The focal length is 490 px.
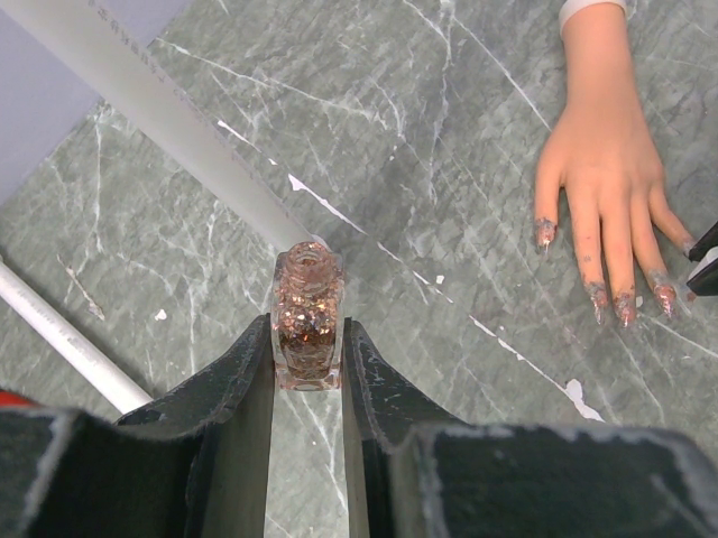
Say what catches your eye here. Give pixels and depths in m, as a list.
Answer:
- glitter bottle (307,294): 0.133 m

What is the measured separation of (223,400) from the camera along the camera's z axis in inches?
3.28

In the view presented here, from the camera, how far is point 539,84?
0.427 m

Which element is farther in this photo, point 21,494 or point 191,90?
point 191,90

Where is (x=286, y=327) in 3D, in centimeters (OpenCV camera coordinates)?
(-2.0, 1.6, 13.2)

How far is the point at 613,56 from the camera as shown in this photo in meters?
0.378

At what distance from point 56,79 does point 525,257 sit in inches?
20.30

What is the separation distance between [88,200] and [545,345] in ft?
1.566

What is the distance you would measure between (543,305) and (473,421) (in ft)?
0.334

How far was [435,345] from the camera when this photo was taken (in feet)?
1.253

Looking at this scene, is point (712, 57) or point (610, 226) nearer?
point (610, 226)

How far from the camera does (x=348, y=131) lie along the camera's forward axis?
45.9cm

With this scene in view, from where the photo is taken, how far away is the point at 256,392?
0.099 metres

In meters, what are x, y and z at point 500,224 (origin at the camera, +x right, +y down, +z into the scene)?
(0.114, -0.036, 0.398)

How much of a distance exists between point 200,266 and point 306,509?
0.234m

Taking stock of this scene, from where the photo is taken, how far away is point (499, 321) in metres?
0.376

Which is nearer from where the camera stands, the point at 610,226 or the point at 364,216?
the point at 610,226

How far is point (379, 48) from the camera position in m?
0.478
